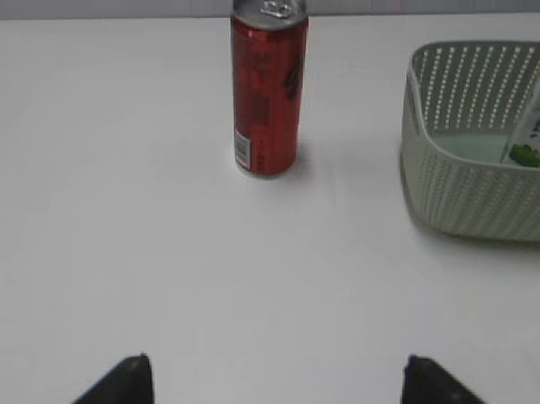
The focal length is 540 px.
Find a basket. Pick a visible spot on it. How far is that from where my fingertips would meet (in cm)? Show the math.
Where the fingertips would meet: pixel (276, 399), depth ≈ 12.0 cm
Basket: pixel (468, 89), depth ≈ 50.0 cm
Forward = object depth − fingertip depth = 50.0 − 12.0 = 38.0 cm
Right of the fingertips ≈ 18.1 cm
Down from the fingertips ≈ -18.0 cm
Straight-line distance = √(forward² + right² + down²) = √(38.0² + 18.1² + (-18.0)²) = 45.8 cm
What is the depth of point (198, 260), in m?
0.440
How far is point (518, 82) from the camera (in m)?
0.492
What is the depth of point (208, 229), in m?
0.461
